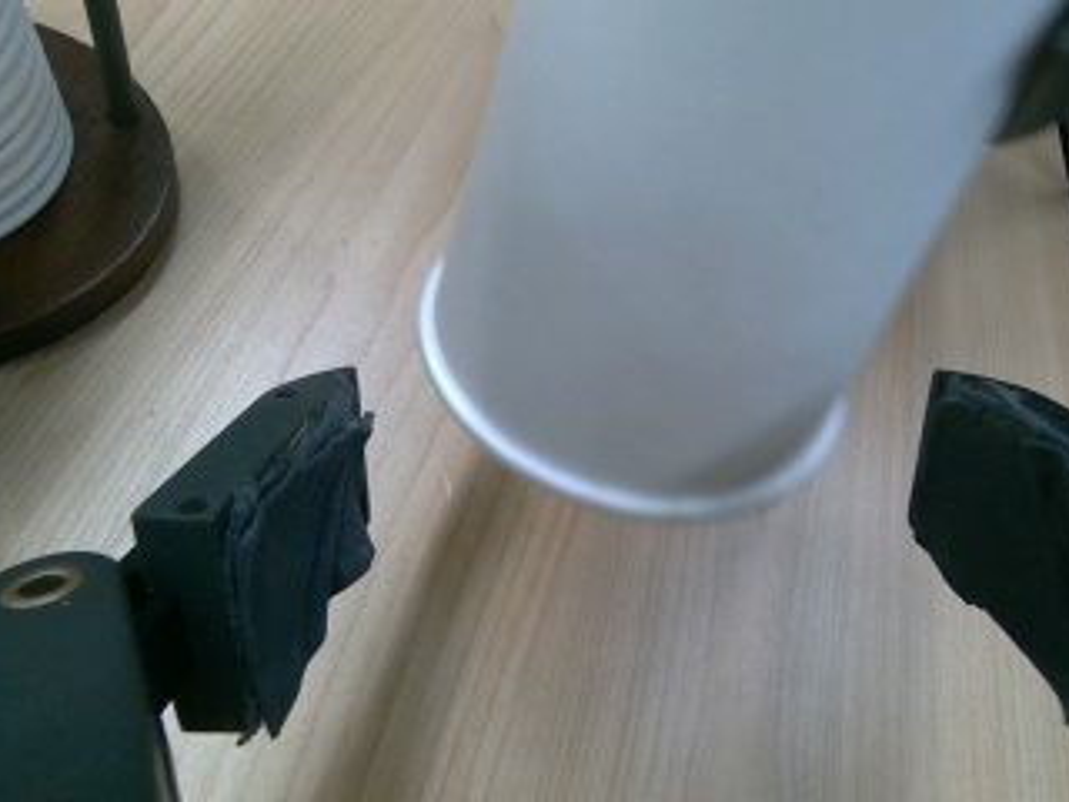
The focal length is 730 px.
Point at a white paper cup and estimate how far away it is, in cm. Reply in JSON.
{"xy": [733, 145], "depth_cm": 7.4}
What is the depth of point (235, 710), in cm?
6.9
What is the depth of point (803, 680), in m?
0.173
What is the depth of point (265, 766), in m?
0.135
